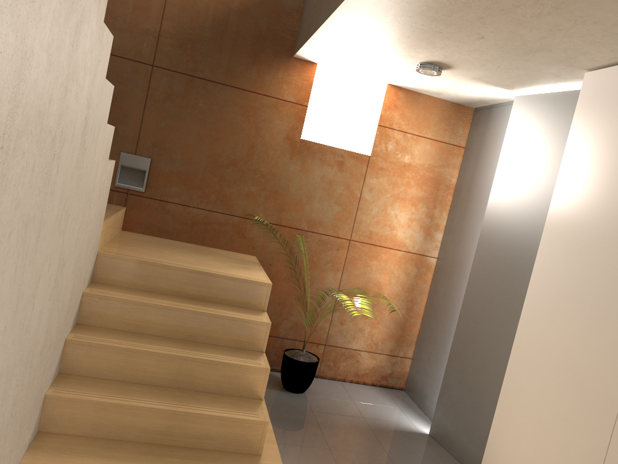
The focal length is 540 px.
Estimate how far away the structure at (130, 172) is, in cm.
407.7
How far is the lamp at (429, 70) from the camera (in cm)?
358.3
